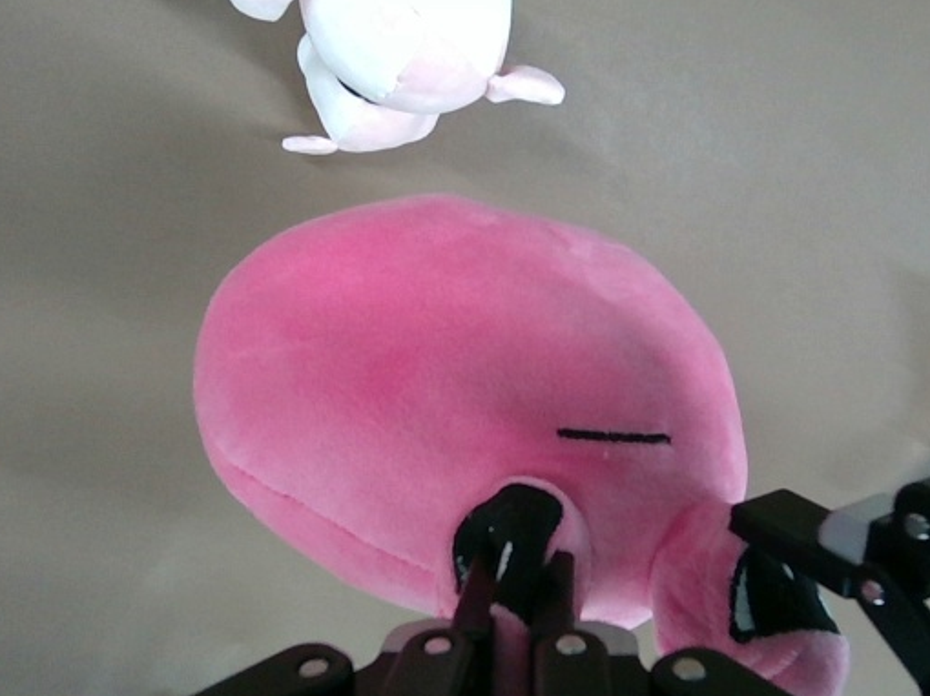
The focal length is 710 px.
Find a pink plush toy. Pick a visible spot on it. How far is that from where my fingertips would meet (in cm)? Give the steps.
Where the fingertips would meet: pixel (521, 619), depth ≈ 16.4 cm
Pink plush toy: pixel (436, 372), depth ≈ 18.6 cm
Ahead = object depth − fingertip depth = 18.6 − 16.4 = 2.2 cm
Right of the fingertips ≈ -2.3 cm
Down from the fingertips ≈ -5.7 cm
Straight-line distance = √(ahead² + right² + down²) = √(2.2² + (-2.3)² + (-5.7)²) = 6.5 cm
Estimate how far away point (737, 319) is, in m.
0.66
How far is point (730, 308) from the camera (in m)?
0.65
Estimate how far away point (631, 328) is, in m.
0.19
